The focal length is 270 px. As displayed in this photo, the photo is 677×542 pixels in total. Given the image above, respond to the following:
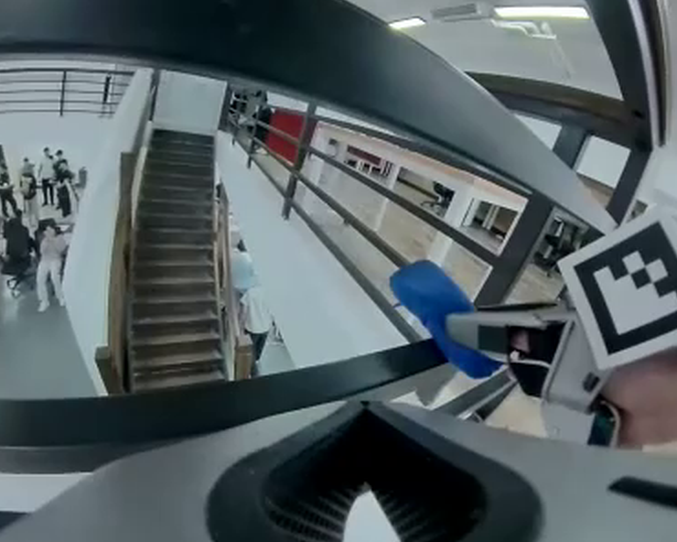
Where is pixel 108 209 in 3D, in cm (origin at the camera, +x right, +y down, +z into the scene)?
(-261.1, -67.2, 263.5)

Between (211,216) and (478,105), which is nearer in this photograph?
(478,105)

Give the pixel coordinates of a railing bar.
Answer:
(48, 425)

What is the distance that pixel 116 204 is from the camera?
2911 millimetres

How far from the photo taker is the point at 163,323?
3393mm

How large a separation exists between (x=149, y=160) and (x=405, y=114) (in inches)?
215.30

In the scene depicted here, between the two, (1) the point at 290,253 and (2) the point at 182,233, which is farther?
(2) the point at 182,233

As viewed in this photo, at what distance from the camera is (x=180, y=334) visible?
3.44 meters

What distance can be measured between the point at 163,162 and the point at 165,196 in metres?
0.76

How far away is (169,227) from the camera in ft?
12.82

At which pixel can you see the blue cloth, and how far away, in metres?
(440, 319), 0.256 metres

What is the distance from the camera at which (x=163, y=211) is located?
395.4 centimetres

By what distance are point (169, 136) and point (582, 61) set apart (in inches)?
274.03

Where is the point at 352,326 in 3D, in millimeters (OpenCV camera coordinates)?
(52, 217, 1059)

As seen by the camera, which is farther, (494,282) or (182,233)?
(182,233)

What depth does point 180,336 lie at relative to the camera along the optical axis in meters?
3.44

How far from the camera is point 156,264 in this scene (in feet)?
11.89

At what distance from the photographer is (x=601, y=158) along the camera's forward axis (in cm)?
262.2

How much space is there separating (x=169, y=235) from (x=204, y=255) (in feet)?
2.04
